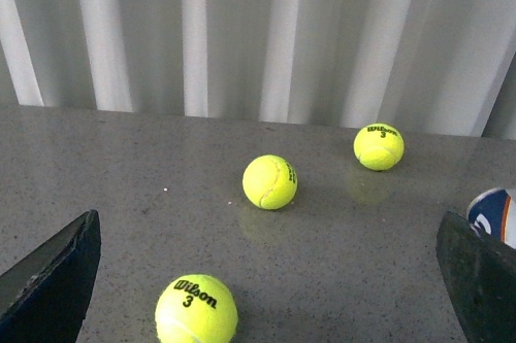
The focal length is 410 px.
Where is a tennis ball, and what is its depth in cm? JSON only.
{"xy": [197, 311], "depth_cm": 32.2}
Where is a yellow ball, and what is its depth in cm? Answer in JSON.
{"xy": [378, 141], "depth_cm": 57.8}
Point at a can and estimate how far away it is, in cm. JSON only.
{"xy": [509, 213], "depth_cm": 36.5}
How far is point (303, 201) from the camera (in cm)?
53.7
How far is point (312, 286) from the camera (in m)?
0.417
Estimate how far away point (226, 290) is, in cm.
35.2
